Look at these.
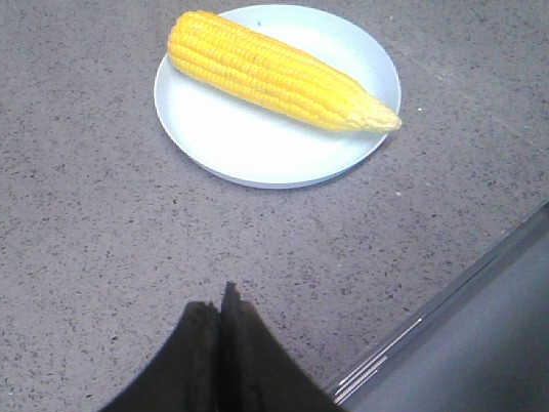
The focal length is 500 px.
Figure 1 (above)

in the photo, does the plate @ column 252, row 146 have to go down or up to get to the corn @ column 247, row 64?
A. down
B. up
B
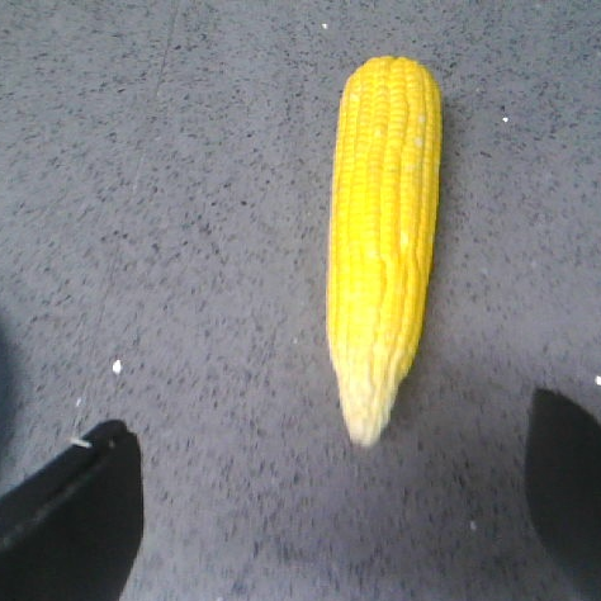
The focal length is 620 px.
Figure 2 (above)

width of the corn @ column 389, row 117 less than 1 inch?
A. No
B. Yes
A
